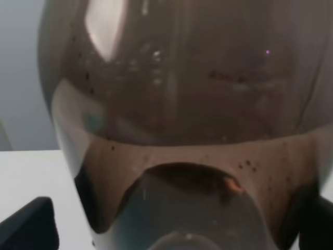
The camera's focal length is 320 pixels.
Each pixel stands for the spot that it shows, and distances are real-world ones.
Q1. how far pixel (33, 157) from pixel (22, 169)
A1. roughly 2 centimetres

Q2. Given 80 centimetres, is pixel (33, 157) nearer the camera than that?
A2. yes

Q3. I'm checking: pixel (85, 225) further than 10 centimetres from the camera?
A3. yes

Q4. What's the range from the camera to pixel (20, 155)?
A4. roughly 33 centimetres

Q5. Distance of pixel (13, 159) from the lens?
A5. roughly 33 centimetres

